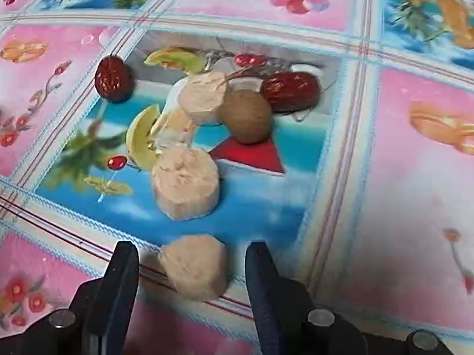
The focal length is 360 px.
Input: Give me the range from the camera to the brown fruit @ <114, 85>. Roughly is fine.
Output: roughly 18 cm
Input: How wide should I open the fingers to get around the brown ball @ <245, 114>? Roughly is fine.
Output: roughly 2 cm
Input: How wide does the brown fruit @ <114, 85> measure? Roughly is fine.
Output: roughly 2 cm
